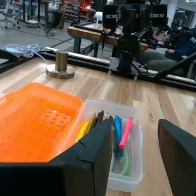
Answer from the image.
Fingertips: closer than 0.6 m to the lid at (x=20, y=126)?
yes
